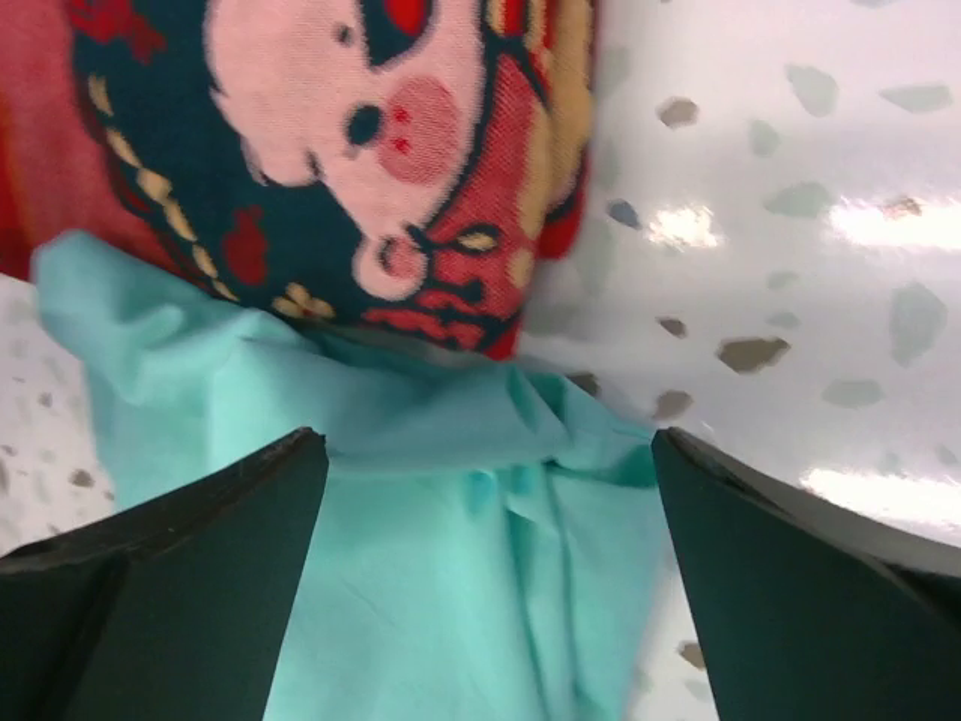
Query: I need to know whether the cloth at pixel (478,582) is less than 4 cm from the hand's fingertips.
A. Yes
B. No
Result: B.
